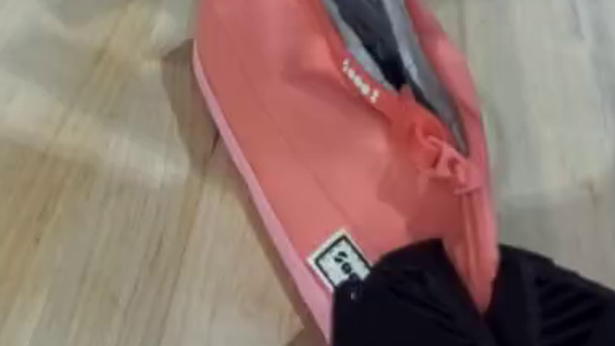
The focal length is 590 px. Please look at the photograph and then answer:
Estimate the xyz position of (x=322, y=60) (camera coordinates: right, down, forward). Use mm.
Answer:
(6, -42, 221)

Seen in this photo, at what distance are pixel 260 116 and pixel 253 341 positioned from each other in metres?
0.090

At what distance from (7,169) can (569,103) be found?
0.317 meters

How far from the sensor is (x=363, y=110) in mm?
213

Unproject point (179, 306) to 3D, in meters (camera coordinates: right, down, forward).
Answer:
(-0.052, 0.054, 0.235)

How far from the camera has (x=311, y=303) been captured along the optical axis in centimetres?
23.0

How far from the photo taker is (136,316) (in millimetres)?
228

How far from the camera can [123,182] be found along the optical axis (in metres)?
0.260

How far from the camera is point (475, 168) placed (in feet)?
0.637

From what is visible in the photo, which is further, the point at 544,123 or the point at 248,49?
the point at 544,123

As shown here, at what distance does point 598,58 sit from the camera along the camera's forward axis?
0.403 m

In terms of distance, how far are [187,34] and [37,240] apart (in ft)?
0.454

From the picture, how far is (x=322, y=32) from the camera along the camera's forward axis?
223 millimetres

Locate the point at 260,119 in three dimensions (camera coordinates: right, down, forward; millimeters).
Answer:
(-18, -21, 232)

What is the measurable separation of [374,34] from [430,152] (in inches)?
2.12

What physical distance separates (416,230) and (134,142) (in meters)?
0.141

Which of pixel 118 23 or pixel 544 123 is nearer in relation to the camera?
pixel 118 23

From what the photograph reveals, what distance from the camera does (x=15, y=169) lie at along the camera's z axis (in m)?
0.251

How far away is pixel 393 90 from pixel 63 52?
0.569 ft

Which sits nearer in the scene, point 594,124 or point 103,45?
point 103,45

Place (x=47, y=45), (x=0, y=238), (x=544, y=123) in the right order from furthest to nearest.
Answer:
(x=544, y=123) > (x=47, y=45) > (x=0, y=238)

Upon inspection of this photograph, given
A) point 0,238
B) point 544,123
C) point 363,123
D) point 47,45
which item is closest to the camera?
point 363,123

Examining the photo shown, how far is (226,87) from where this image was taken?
243mm
